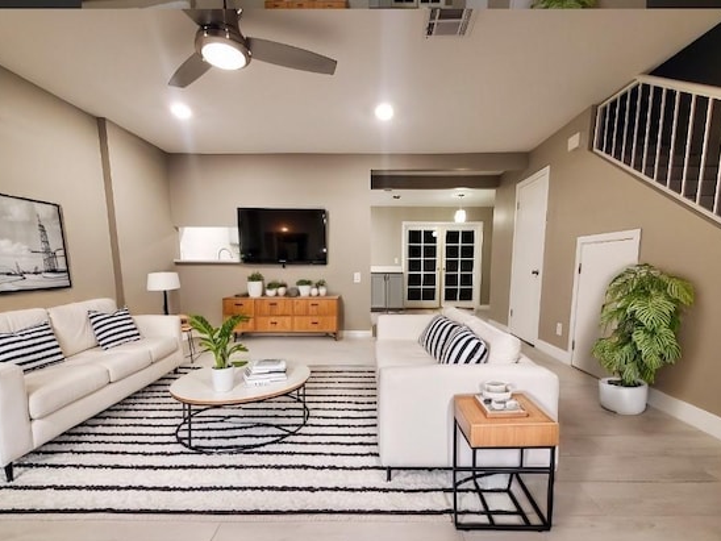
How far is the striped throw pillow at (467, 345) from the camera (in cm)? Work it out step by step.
Opposite edges: (441, 352), (488, 352)
Real size ≈ 28.5 cm
Size in pixels = 488 - 441 = 47 px
Focal length ≈ 350 px
Depth = focal length * real size / size in pixels = 350 * 28.5 / 47 = 212.2 cm
